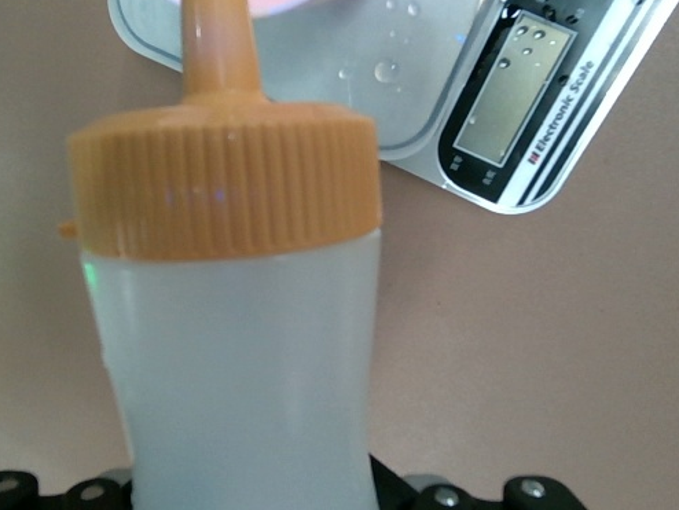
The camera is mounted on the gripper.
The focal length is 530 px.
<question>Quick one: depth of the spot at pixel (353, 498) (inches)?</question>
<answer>Approx. 3.5 inches.</answer>
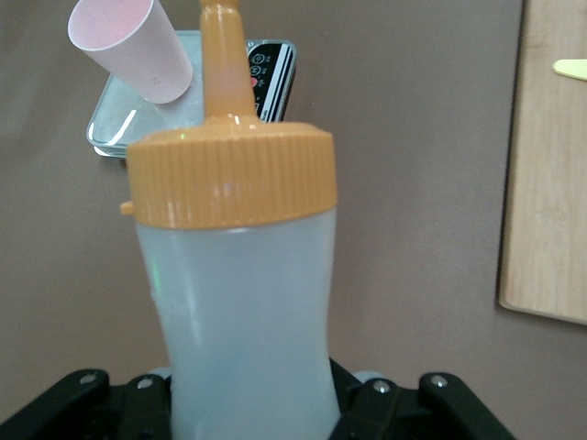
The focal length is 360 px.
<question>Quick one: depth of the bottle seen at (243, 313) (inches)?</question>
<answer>Approx. 3.0 inches.</answer>
